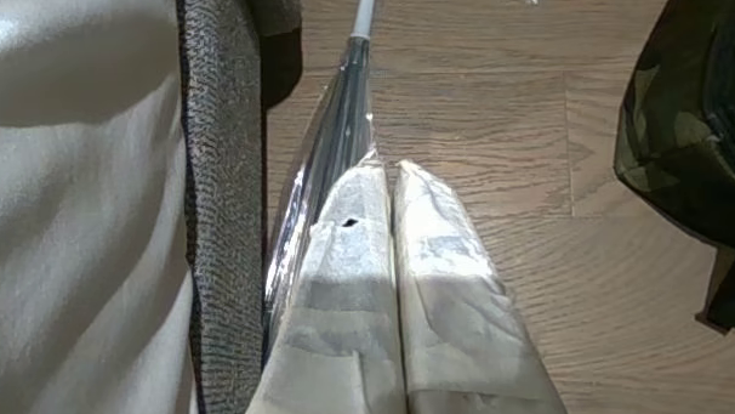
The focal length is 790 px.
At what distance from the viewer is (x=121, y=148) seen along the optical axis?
0.864 feet

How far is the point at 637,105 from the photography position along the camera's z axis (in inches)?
27.41

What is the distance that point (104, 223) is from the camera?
0.786 ft

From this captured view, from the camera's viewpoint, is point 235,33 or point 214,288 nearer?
point 214,288

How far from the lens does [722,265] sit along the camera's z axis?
695 mm

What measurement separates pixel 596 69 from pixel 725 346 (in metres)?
0.267

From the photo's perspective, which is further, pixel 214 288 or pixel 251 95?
pixel 251 95

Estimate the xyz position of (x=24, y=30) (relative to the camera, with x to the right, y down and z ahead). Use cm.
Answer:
(-9.0, -4.6, 19.8)

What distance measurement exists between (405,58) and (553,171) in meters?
0.170

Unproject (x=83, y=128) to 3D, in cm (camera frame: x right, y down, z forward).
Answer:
(-8.8, -2.4, 23.4)

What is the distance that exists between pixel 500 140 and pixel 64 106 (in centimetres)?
53.8

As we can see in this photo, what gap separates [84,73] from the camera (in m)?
0.240

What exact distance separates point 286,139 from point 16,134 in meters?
0.532

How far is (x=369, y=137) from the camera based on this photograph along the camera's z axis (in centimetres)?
71.7

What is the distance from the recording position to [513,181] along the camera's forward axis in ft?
2.350

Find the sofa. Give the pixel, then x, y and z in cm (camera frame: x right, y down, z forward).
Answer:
(227, 84), at (-8.3, -7.0, 45.0)

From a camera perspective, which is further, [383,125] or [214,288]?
[383,125]

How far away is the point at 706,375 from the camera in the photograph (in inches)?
27.02
